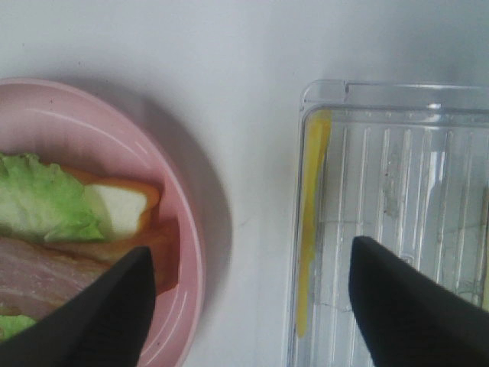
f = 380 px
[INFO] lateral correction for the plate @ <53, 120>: Left
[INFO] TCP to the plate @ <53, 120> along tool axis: 129 mm
